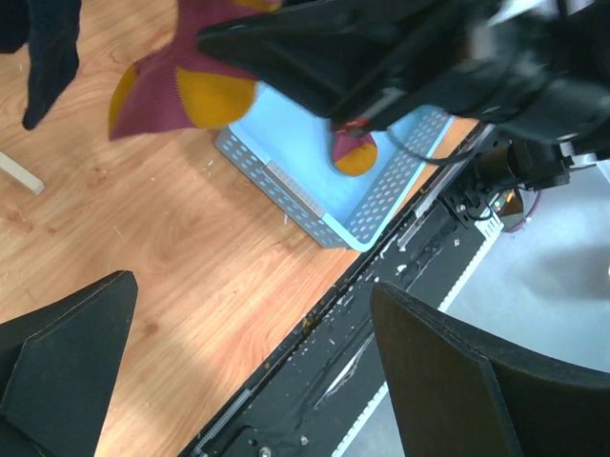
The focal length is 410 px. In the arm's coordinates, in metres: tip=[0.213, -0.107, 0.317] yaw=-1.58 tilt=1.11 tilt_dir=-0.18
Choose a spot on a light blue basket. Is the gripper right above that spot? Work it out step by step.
Light blue basket: pixel (341, 205)
Spot straight below the gripper: (153, 305)
Offset right in the picture ≈ 0.230 m
Offset up in the picture ≈ 0.136 m
Picture right, in the arm's axes = (cos(yaw), sin(yaw)) = (cos(-1.58), sin(-1.58)) = (-0.009, -1.000)
Picture up, in the arm's axes = (-sin(yaw), cos(yaw)) = (1.000, -0.009)
Move = offset right × picture right + offset up × picture up = 0.230 × (-0.009, -1.000) + 0.136 × (1.000, -0.009) = (0.134, -0.231) m
Goal = tip + move = (0.213, -0.107) + (0.134, -0.231) = (0.347, -0.338) m
Length of the move = √(0.134² + (-0.231)²) = 0.267 m
Lined up (within 0.02 m)? 0.267 ≥ 0.02, so no
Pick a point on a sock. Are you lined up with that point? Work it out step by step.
Sock: pixel (353, 149)
Spot straight below the gripper: (153, 305)
Offset right in the picture ≈ 0.239 m
Offset up in the picture ≈ 0.207 m
Picture right, in the arm's axes = (cos(yaw), sin(yaw)) = (cos(-1.58), sin(-1.58)) = (-0.009, -1.000)
Picture up, in the arm's axes = (-sin(yaw), cos(yaw)) = (1.000, -0.009)
Move = offset right × picture right + offset up × picture up = 0.239 × (-0.009, -1.000) + 0.207 × (1.000, -0.009) = (0.205, -0.241) m
Goal = tip + move = (0.213, -0.107) + (0.205, -0.241) = (0.418, -0.348) m
Length of the move = √(0.205² + (-0.241)²) = 0.316 m
Lined up (within 0.02 m)? 0.316 ≥ 0.02, so no
